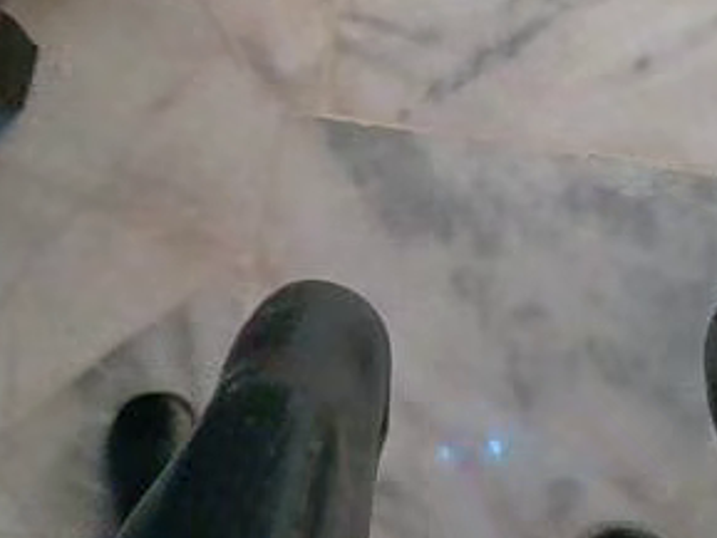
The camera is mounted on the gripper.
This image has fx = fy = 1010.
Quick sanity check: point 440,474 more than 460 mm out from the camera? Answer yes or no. Yes.
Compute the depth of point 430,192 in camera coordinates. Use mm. Close to 668 mm.
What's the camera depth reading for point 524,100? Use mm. About 659 mm from the camera.
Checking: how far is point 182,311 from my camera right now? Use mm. 697 mm.
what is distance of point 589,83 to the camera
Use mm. 651 mm, roughly.
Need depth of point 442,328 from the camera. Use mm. Roughly 659 mm from the viewpoint.
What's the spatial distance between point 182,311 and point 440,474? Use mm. Looks like 208 mm.
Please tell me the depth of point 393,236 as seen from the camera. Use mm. 671 mm from the camera.
